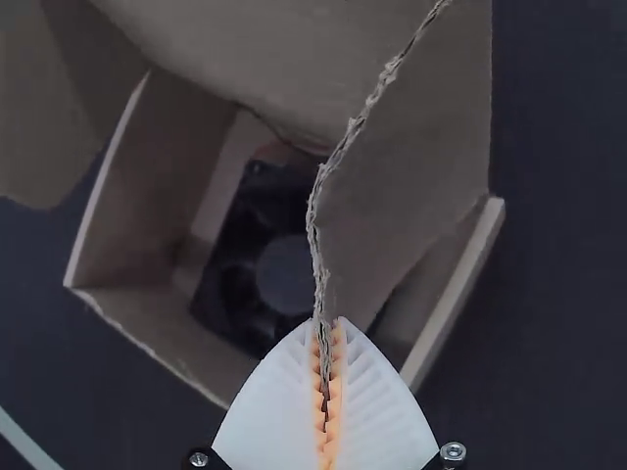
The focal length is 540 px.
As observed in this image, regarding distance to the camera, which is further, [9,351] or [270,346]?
[9,351]

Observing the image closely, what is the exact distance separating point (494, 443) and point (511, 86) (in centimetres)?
19.2

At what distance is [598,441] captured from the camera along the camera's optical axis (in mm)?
237

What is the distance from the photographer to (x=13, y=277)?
0.392 meters

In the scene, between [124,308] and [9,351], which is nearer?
[124,308]

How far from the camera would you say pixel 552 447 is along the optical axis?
246 mm

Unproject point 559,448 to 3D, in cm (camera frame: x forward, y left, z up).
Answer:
(24.5, -12.9, -10.9)

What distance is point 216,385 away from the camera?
233 mm

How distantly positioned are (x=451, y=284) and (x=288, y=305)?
0.103 m

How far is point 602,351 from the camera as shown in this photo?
0.789ft

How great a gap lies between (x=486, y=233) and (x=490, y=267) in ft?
0.282

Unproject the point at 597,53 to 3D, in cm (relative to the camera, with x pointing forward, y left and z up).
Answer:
(24.5, -15.4, 10.8)

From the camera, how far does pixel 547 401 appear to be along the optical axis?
249 millimetres

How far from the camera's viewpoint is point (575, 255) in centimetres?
24.8

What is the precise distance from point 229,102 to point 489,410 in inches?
8.86

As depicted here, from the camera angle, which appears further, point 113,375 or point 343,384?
point 113,375

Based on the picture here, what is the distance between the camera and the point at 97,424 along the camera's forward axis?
0.352 meters

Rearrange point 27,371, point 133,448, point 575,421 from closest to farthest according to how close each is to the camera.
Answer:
point 575,421
point 133,448
point 27,371

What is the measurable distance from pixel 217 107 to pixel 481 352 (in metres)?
0.197

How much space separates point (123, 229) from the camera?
266 millimetres

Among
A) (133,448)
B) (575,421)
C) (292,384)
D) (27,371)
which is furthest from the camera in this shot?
(27,371)

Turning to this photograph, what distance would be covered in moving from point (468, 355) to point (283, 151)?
0.492 ft

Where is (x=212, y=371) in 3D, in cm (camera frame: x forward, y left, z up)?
(24.5, 5.1, -5.9)
